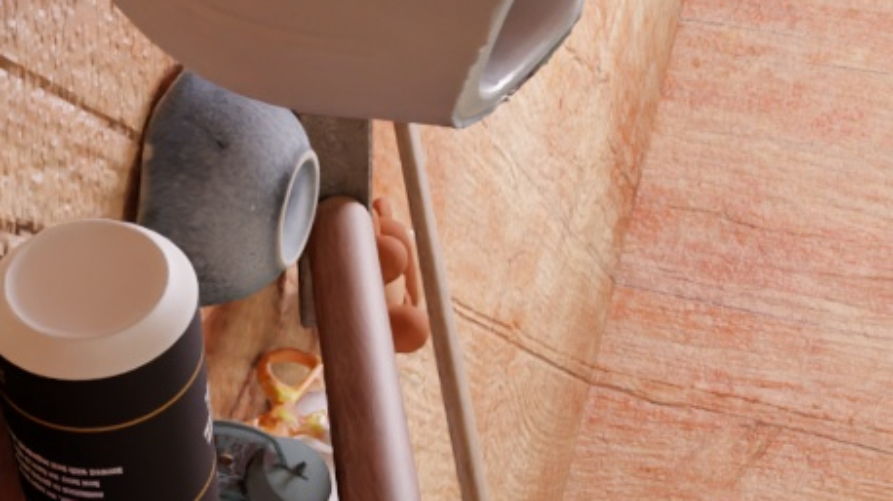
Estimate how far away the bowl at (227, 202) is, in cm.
73.2
